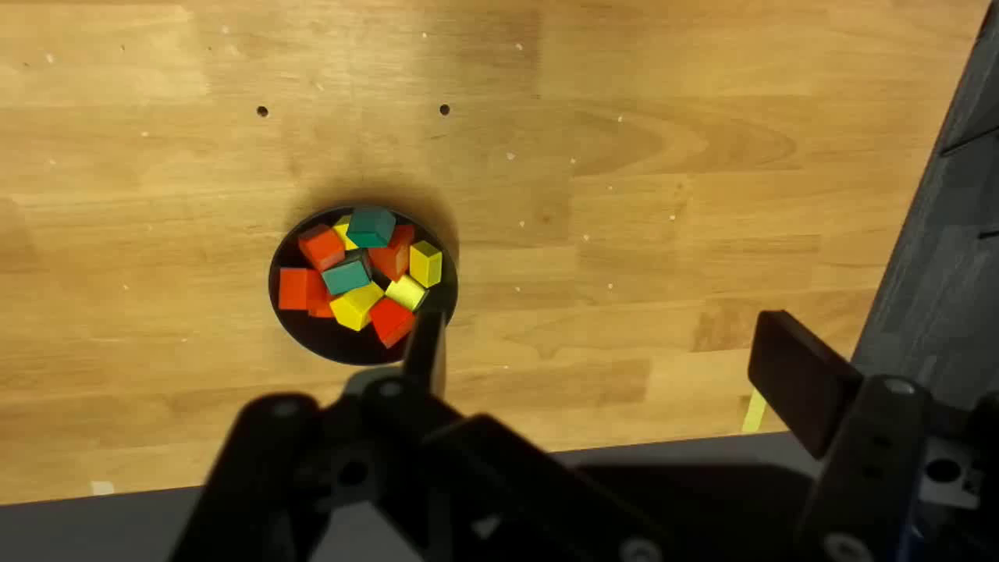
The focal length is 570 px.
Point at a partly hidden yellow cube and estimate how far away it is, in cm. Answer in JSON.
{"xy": [352, 307], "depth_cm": 55.6}
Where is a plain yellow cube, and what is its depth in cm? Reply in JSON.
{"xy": [424, 254], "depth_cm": 54.2}
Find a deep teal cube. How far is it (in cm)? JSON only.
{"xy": [372, 221], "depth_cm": 53.2}
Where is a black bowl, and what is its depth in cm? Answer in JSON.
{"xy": [348, 346], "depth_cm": 58.2}
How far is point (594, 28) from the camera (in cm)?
50.8
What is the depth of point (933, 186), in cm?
164.1
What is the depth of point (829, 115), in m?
0.577
